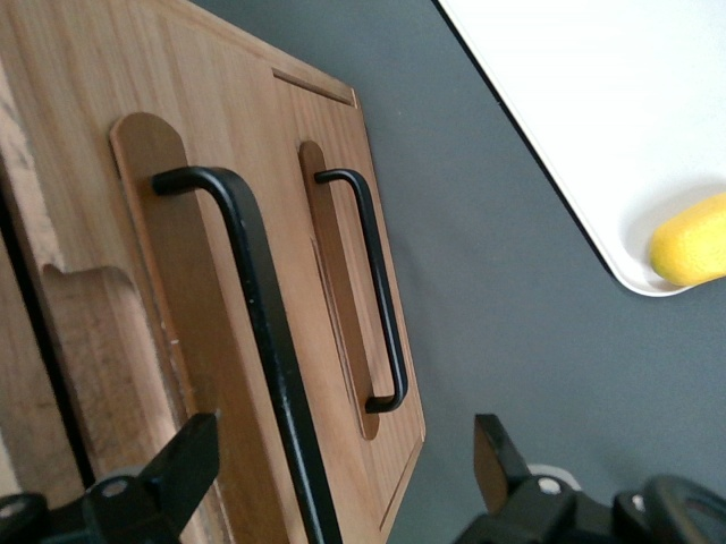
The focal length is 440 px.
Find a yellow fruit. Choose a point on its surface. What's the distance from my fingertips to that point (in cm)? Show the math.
Where the fingertips would meet: at (341, 422), depth ~ 15.5 cm
Yellow fruit: at (689, 243), depth ~ 29.5 cm
Forward = object depth - fingertip depth = 29.5 - 15.5 = 14.0 cm
Right of the fingertips ~ 22.8 cm
Down from the fingertips ~ -7.3 cm
Straight-line distance = sqrt(forward**2 + right**2 + down**2) = sqrt(14.0**2 + 22.8**2 + (-7.3)**2) = 27.7 cm
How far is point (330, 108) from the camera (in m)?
0.330
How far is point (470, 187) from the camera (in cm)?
38.0
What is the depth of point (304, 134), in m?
0.278
